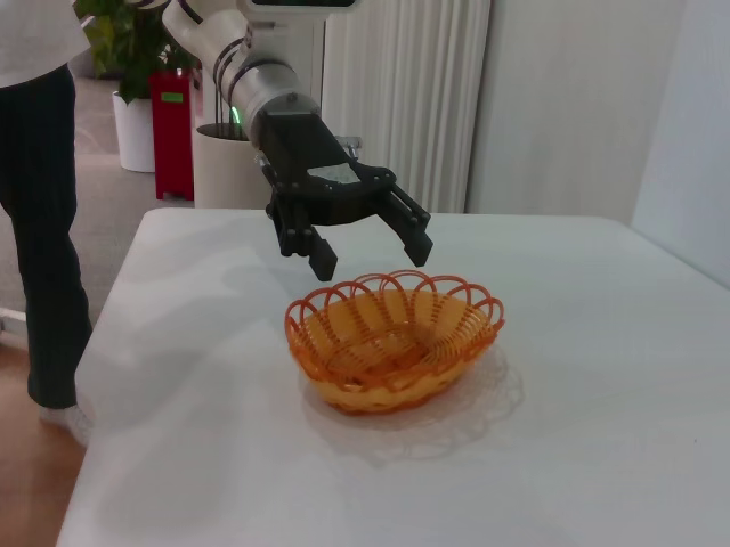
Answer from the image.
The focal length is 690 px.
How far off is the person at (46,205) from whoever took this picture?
It's about 144.3 centimeters away.
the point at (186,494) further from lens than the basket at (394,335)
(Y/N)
N.
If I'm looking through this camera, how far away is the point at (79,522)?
Somewhere near 36.1 centimeters.
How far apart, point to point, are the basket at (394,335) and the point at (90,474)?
About 23.6 centimeters apart.
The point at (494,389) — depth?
It's 51.3 centimeters away.
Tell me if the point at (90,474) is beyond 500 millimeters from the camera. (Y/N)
N.
